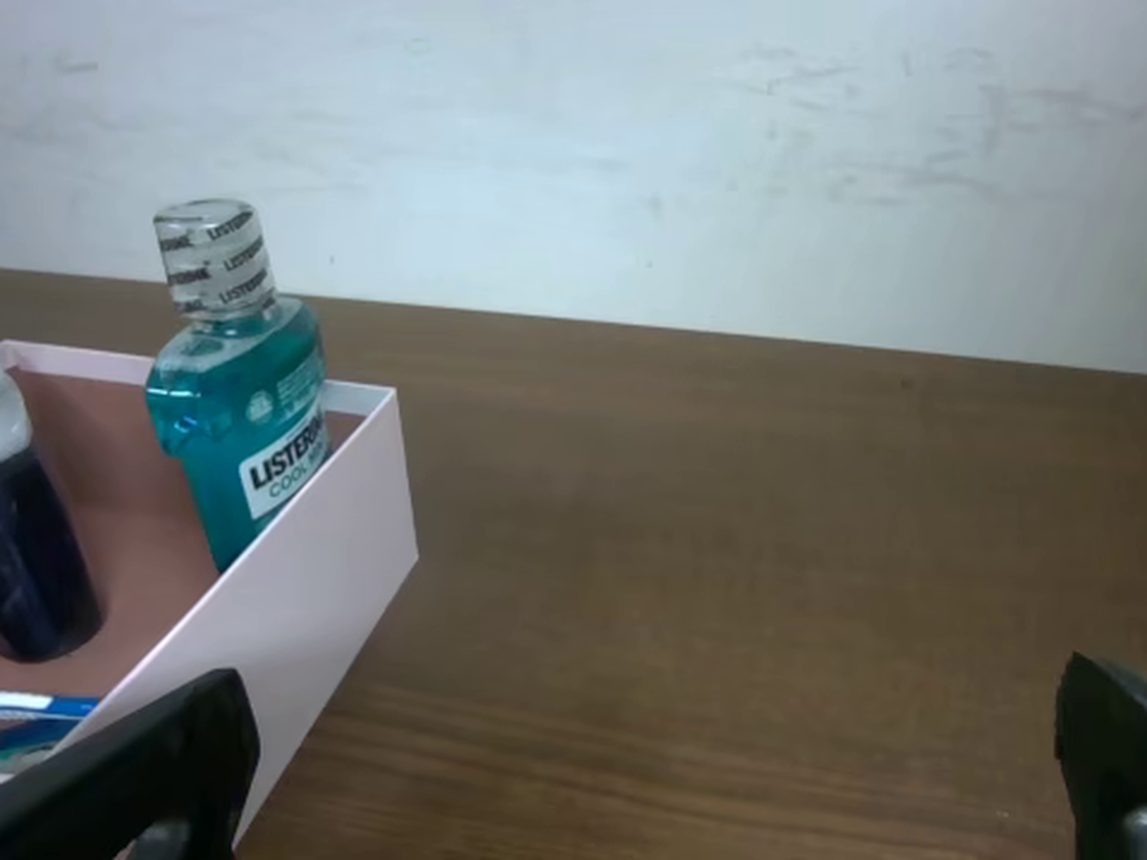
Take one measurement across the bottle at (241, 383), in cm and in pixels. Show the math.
True size ~ 5.9 cm
Edges: (146, 389), (322, 379)
Apparent size = sqrt((322 - 146)**2 + (389 - 379)**2) = 176 px
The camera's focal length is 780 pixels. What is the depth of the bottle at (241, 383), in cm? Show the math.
Distance = focal length * true size / apparent size = 780 * 5.9 / 176 = 26.1 cm
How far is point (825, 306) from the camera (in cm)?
60.1
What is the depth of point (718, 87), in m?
0.535
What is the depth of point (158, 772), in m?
0.074
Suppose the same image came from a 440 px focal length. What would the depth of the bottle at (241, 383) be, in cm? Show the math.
Distance = focal length * true size / apparent size = 440 * 5.9 / 176 = 14.8 cm
